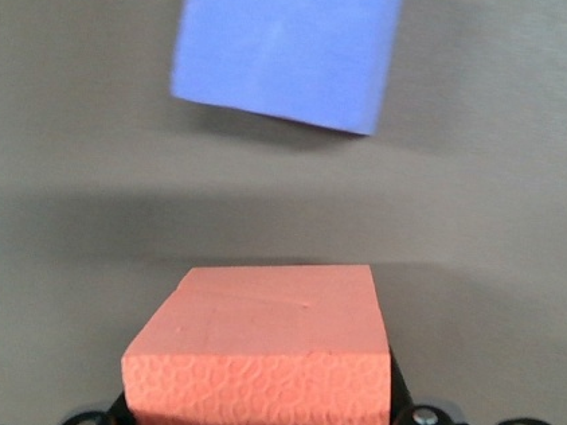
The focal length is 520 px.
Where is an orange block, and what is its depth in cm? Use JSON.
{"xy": [258, 371], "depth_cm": 10.6}
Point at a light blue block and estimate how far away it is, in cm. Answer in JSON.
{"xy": [292, 8], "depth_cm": 14.8}
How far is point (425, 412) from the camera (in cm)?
11.4
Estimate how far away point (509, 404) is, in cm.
20.2
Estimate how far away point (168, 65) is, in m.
0.219
